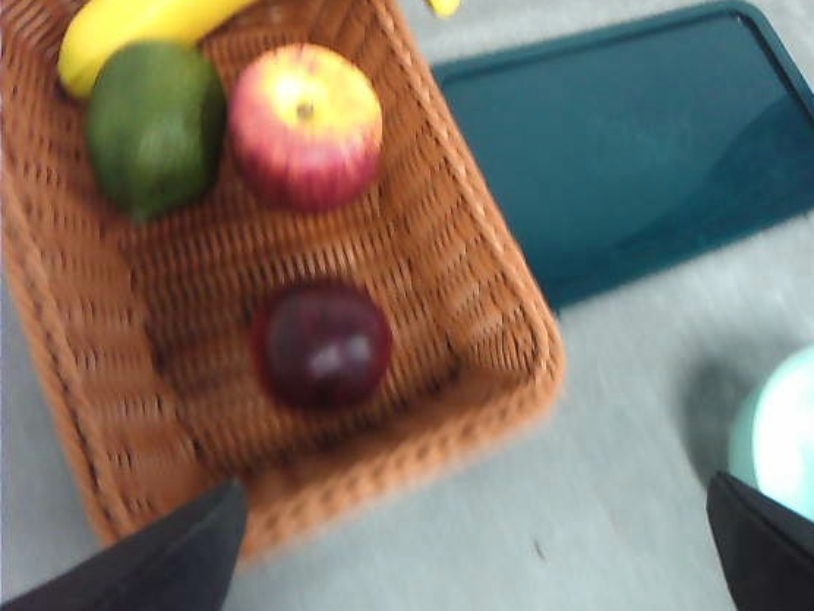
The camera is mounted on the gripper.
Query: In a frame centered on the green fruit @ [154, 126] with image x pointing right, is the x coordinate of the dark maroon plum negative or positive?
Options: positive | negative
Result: positive
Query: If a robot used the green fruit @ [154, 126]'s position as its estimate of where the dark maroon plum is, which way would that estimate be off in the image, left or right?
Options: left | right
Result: left
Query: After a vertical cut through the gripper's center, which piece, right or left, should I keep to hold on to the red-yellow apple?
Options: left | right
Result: left
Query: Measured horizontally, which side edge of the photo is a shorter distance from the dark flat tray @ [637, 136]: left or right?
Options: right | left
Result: right
